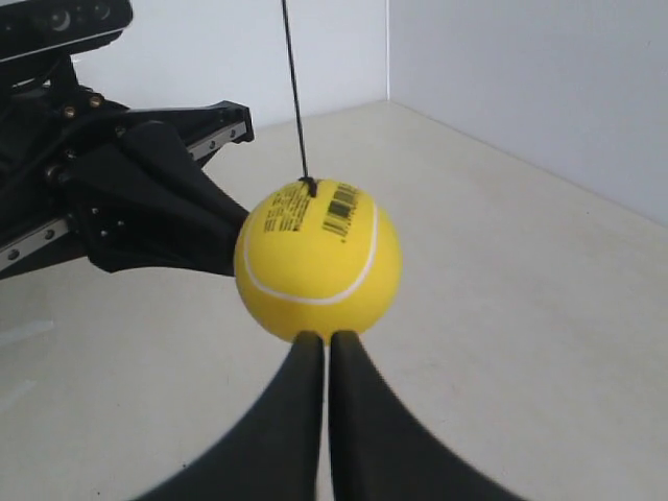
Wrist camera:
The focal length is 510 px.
Is the spot at pixel (498, 172) more remote from the camera than the spot at pixel (123, 325)? Answer yes or no.

Yes.

Looking at this photo, what's the depth of the spot at pixel (174, 340)?

43.7 cm.

does the spot at pixel (460, 200) sit closer to the lens than the spot at pixel (109, 291) does
Answer yes or no.

No.

Please tell me whether the spot at pixel (72, 379) or the spot at pixel (273, 62) is farther from the camera.

The spot at pixel (273, 62).

Say how far the spot at pixel (273, 62) is from the spot at pixel (460, 200).

42.9 cm.

